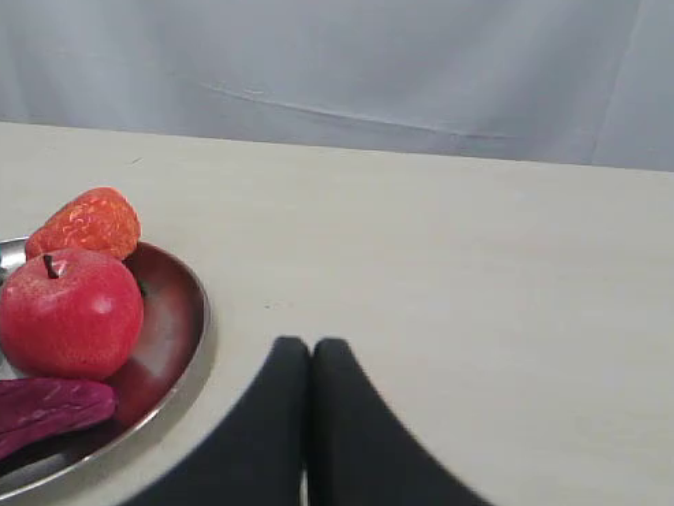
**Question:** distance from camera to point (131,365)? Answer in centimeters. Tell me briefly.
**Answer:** Estimated at 41.0 cm.

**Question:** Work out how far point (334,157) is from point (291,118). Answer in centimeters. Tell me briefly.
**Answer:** Somewhere around 42.3 cm.

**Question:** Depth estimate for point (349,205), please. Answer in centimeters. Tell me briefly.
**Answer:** It's roughly 59.6 cm from the lens.

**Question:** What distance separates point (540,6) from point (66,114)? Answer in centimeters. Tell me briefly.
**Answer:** Roughly 75.4 cm in a straight line.

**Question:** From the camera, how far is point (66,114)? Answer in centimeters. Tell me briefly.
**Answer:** Close to 109.3 cm.

